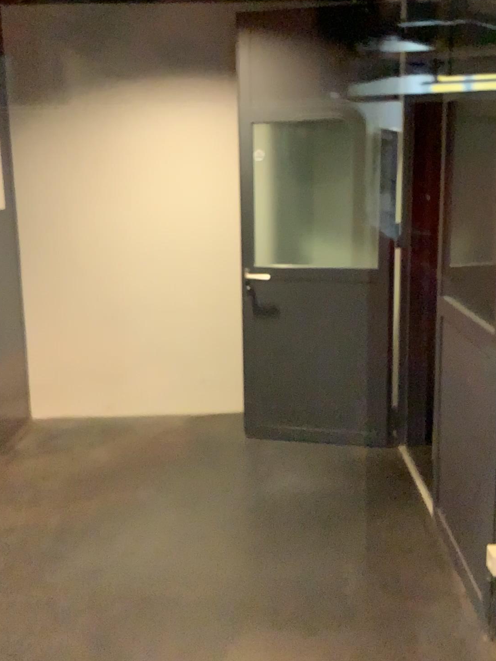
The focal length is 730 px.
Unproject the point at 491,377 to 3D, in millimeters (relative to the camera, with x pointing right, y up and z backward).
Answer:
(795, -152, -2379)

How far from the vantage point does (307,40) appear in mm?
4018

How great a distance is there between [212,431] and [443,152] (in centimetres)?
230

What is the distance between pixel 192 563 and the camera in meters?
3.04

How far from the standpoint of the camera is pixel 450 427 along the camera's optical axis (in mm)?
2986

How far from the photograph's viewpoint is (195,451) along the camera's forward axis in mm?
4215

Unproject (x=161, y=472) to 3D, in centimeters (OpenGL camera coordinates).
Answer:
(-46, -75, -394)

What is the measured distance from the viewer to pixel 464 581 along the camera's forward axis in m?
2.75

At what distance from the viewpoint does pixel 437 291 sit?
3196mm

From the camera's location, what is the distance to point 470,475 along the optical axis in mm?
2633

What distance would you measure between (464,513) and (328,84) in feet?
7.93

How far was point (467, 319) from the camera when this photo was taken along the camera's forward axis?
273cm

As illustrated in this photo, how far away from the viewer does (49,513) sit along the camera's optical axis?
3557 mm

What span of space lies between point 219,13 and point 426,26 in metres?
1.69

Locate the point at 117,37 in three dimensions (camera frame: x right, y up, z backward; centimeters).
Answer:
(-79, 177, -437)
